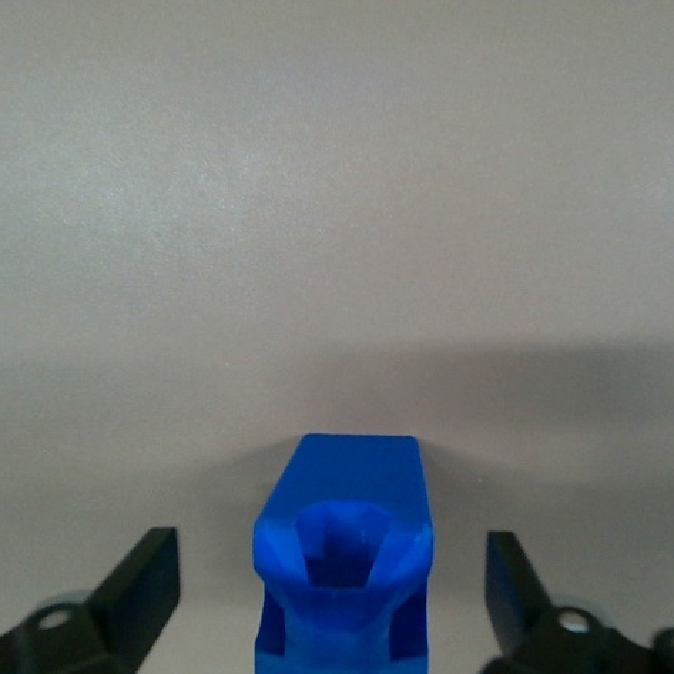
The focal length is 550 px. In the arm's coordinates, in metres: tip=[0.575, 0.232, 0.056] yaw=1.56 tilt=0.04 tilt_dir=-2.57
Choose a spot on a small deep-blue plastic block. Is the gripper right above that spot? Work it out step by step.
Small deep-blue plastic block: at (344, 530)
Spot straight below the gripper: (342, 531)
Gap right in the image ≈ 0.002 m
Gap up in the image ≈ 0.004 m
Image right, in the arm's axes = (cos(yaw), sin(yaw)) = (cos(1.56), sin(1.56)) = (0.011, 1.000)
Image up, in the arm's axes = (-sin(yaw), cos(yaw)) = (-1.000, 0.011)
Move = gap right × image right + gap up × image up = 0.002 × (0.011, 1.000) + 0.004 × (-1.000, 0.011) = (-0.004, 0.002) m
Goal = tip + move = (0.575, 0.232) + (-0.004, 0.002) = (0.571, 0.234) m
Distance to move = √((-0.004)² + 0.002²) = 0.004 m
Lined up (within 0.02 m)? 0.004 < 0.02, so yes
